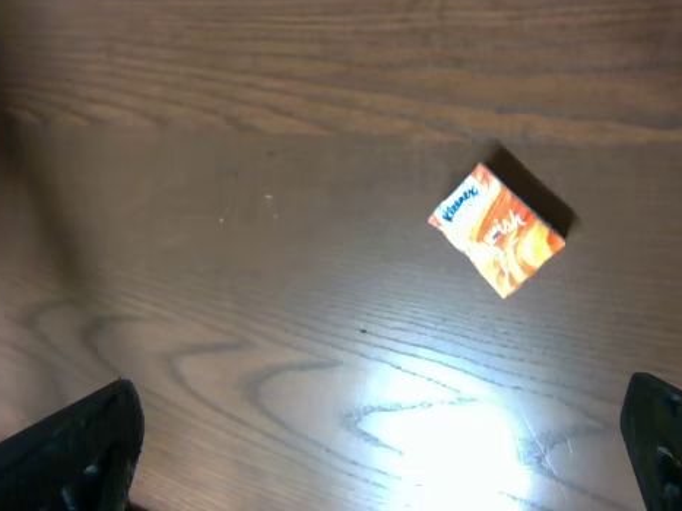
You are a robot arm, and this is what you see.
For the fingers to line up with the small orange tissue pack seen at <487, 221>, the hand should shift 69 millimeters to the right.
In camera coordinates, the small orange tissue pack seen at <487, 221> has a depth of 295 millimeters.
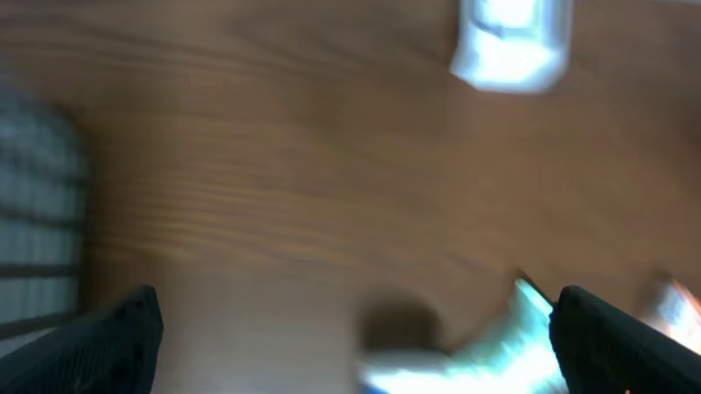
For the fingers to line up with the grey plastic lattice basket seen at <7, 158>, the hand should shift 308 millimeters to the left.
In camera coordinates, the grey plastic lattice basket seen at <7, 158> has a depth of 374 millimeters.
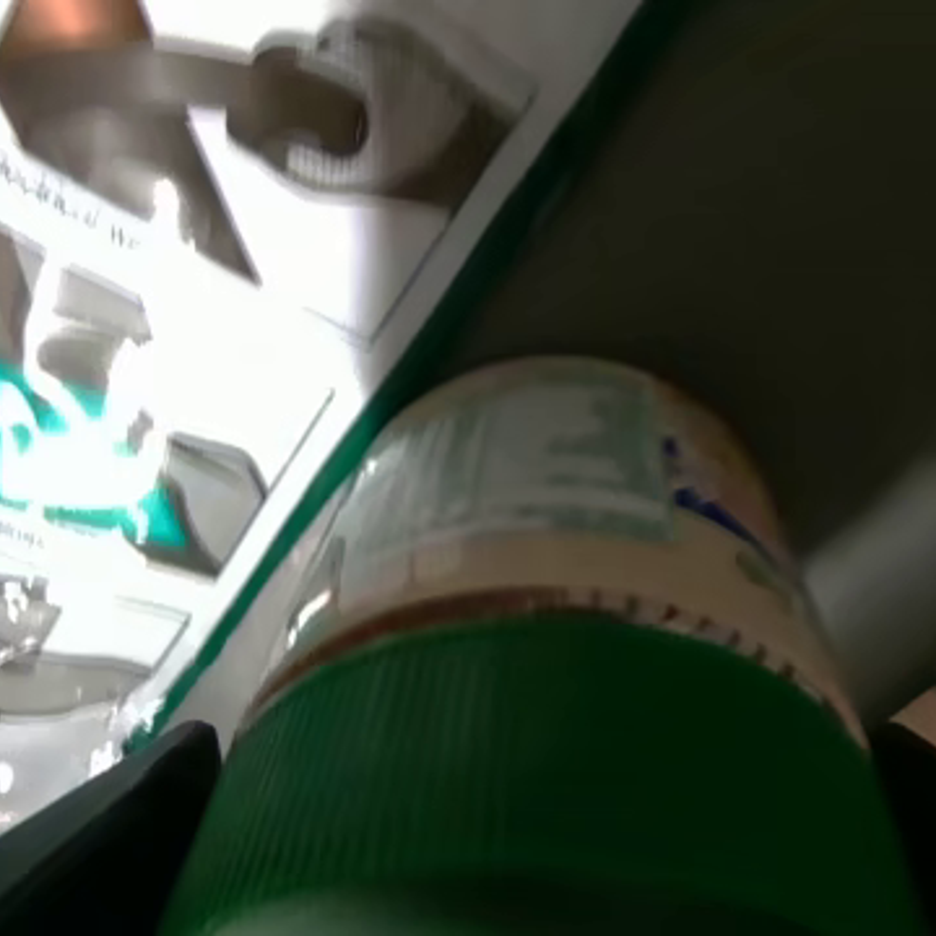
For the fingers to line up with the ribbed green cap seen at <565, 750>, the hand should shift 3 millimeters to the right.
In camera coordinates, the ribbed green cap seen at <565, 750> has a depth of 63 millimeters.
